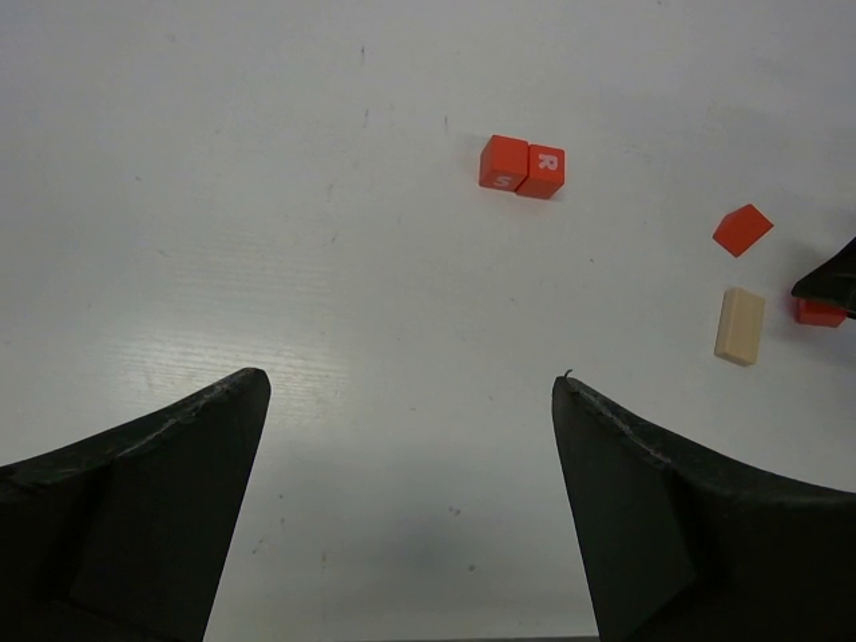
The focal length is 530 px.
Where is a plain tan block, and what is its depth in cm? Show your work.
Position in the image: (738, 340)
Edges: (734, 362), (747, 290)
Span in the image = √((747 - 734)² + (362 - 290)²) = 73 px
Physical span ≈ 6.3 cm
Distance = focal length · physical span / span in the image = 530 · 6.3 / 73 = 45.7 cm
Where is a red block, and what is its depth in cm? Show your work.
Position in the image: (744, 226)
Edges: (727, 215), (755, 242)
Span in the image = √((755 - 727)² + (242 - 215)²) = 39 px
Physical span ≈ 3.4 cm
Distance = focal length · physical span / span in the image = 530 · 3.4 / 39 = 46.2 cm
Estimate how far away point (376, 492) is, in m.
0.36
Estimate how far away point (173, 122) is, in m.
0.37
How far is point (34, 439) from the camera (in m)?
0.32
